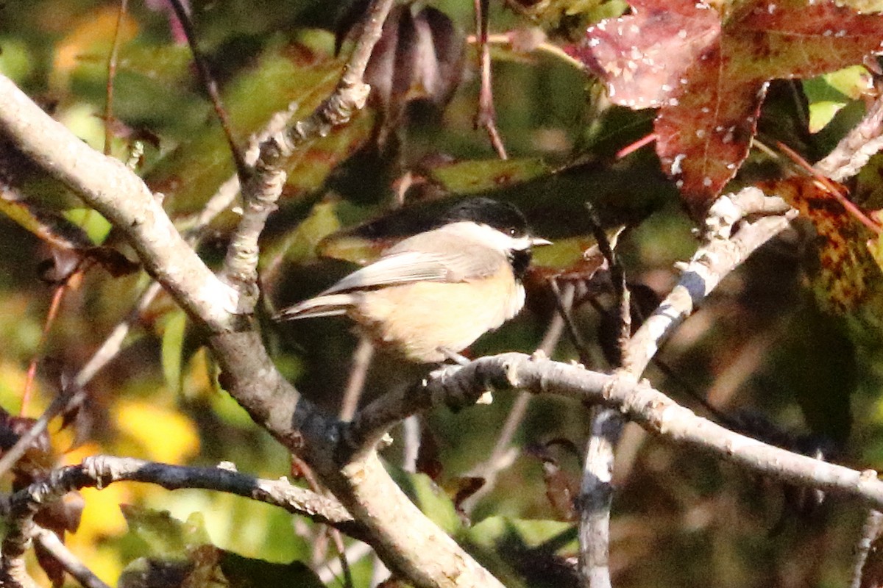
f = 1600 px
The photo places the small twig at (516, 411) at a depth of 0.757 meters.
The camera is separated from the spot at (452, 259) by 0.681 meters.
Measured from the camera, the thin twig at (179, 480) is 0.548 meters away.
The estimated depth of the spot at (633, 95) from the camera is 0.512 meters.
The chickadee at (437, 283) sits 0.668 meters from the camera.
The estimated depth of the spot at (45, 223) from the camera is 0.621 meters.
